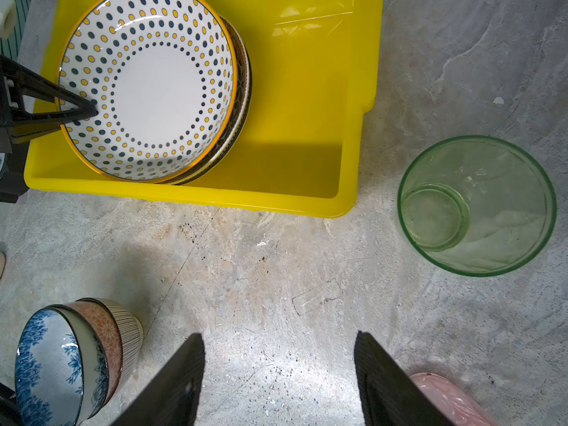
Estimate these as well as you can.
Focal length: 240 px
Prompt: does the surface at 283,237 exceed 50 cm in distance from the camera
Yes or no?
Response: no

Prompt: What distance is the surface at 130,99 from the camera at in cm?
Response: about 29 cm

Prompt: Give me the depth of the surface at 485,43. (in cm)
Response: about 24 cm

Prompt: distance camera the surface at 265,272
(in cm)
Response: about 28 cm

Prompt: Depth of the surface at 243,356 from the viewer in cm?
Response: about 27 cm

